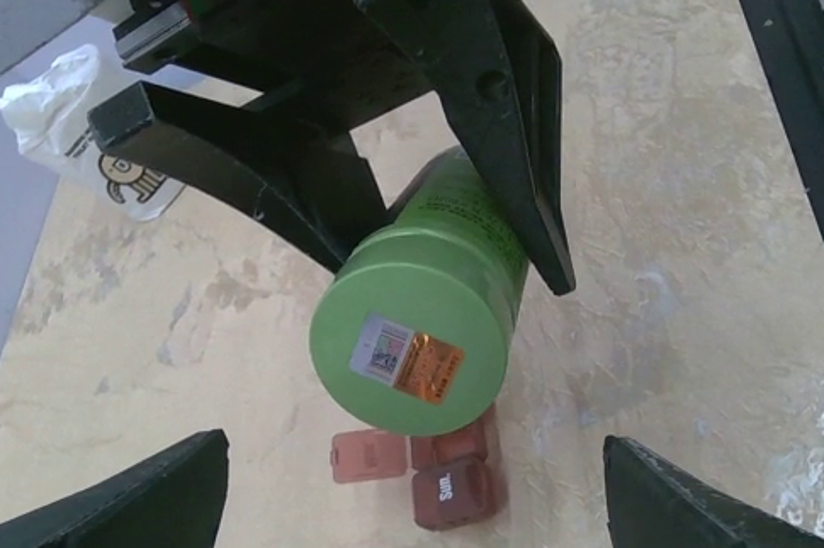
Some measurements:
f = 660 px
How much reach is still needed along the approach axis to get level with the green bottle?
28 mm.

Hey, is the hand aimed at the green bottle to within about 30 mm? (Y/N)
Y.

